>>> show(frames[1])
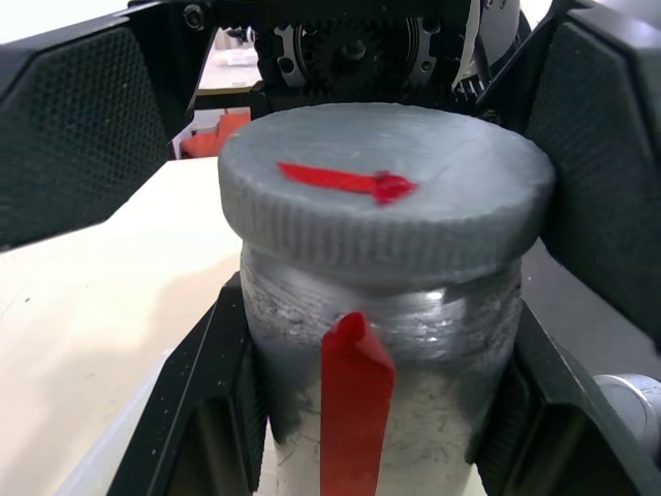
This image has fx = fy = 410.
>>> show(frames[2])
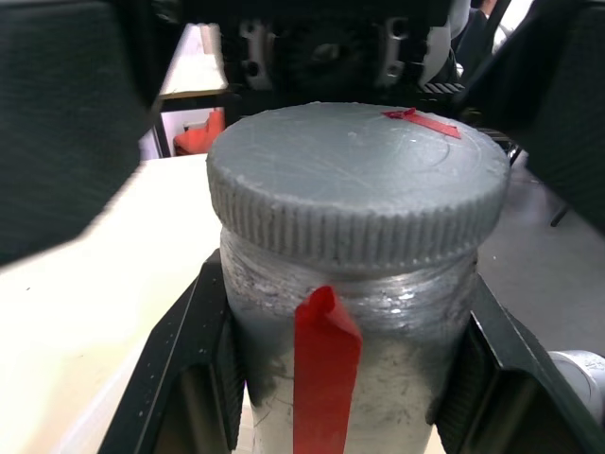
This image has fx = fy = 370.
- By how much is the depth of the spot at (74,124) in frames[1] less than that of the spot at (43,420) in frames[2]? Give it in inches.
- 7.5 in
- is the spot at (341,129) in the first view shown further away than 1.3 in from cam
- yes
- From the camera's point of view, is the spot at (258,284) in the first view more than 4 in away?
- no
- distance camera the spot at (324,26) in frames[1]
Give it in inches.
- 4.0 in
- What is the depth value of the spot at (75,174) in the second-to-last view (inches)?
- 2.5 in
